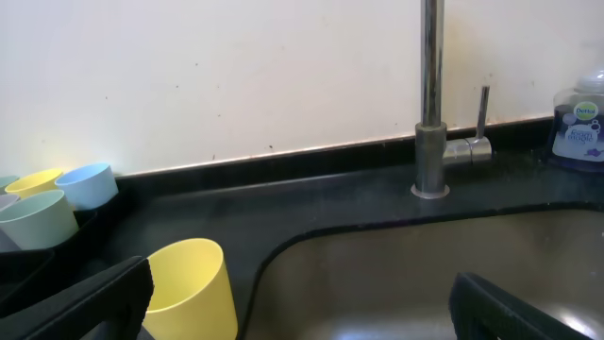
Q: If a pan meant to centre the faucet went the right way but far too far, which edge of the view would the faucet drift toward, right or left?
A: Left
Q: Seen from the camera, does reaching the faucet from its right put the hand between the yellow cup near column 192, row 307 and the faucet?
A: No
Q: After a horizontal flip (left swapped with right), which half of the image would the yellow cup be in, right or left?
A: Right
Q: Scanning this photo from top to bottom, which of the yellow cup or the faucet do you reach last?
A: The yellow cup
